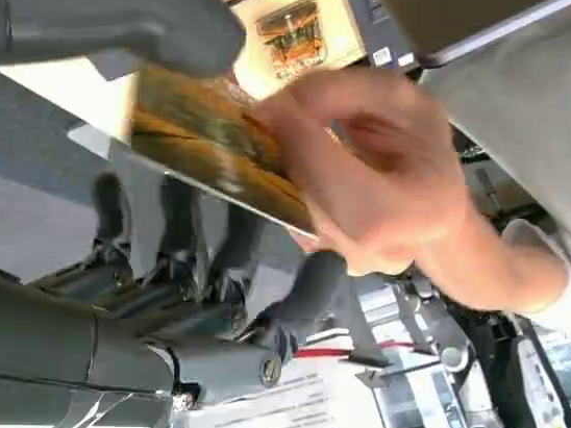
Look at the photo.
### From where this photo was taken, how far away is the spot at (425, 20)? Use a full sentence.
The camera's distance to the spot at (425, 20) comes out to 5.9 in.

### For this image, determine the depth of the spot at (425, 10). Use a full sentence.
The spot at (425, 10) has a depth from the camera of 6.0 in.

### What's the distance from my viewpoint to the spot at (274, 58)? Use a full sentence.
Along the camera's viewing axis, the spot at (274, 58) is 18.2 in out.

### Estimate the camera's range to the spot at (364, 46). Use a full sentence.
The camera sees the spot at (364, 46) at a depth of 19.6 in.

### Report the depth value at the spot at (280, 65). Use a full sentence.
The depth at the spot at (280, 65) is 18.5 in.

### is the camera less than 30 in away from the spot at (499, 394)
no

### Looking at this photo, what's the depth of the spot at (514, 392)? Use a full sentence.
The spot at (514, 392) sits 65.9 in from the camera.

